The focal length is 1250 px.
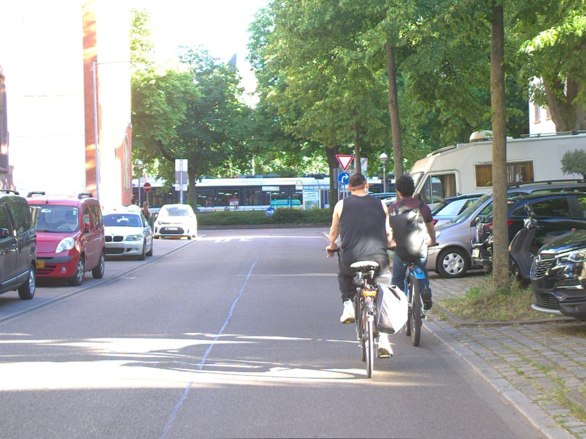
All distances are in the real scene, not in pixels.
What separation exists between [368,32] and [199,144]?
4611 centimetres

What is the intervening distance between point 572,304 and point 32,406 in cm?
582

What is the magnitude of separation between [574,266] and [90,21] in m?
42.6

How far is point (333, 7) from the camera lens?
91.2ft

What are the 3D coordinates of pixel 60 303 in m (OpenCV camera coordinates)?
(-3.78, 1.35, 20.48)

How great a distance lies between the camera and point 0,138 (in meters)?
33.7

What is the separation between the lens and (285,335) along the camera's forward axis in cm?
1418

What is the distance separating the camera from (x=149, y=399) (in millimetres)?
9500

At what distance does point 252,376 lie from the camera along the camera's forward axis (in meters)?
10.8

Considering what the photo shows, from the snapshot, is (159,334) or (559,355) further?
(159,334)

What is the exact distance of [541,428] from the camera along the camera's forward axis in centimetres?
830

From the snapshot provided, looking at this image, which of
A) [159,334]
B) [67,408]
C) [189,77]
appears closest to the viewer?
[67,408]

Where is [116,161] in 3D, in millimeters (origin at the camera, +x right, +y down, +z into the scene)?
(-7619, -2491, 54274)

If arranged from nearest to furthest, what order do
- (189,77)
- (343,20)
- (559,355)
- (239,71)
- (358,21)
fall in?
(559,355) < (343,20) < (358,21) < (189,77) < (239,71)

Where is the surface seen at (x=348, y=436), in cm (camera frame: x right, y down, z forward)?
(36, 140, 813)

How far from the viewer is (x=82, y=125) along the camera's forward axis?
53.0 metres

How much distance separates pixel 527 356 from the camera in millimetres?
11632

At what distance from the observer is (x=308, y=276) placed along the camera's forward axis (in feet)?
87.0

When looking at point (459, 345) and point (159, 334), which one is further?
point (159, 334)

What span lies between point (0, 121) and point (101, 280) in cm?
888

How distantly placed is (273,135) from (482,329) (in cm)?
5822

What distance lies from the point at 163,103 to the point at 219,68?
10.4 meters

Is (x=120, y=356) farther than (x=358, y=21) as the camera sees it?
No
